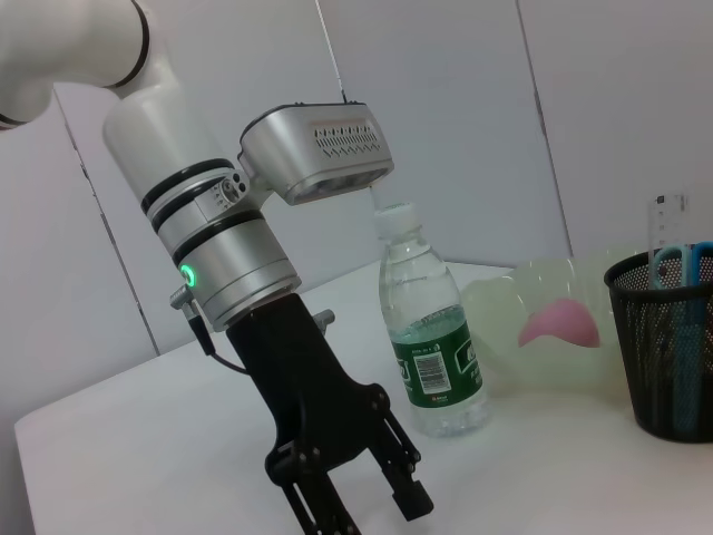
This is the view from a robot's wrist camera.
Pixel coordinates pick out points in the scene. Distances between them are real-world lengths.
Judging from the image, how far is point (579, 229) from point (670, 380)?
Best guess: 359 mm.
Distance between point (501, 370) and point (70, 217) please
My estimate is 632 mm.
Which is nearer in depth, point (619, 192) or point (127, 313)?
Looks like point (619, 192).
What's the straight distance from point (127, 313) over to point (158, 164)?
Best guess: 638 mm.
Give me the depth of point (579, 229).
It's about 752 mm away.
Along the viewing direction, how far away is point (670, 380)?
Depth: 415 mm.
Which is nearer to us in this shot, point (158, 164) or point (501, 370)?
Should be point (158, 164).
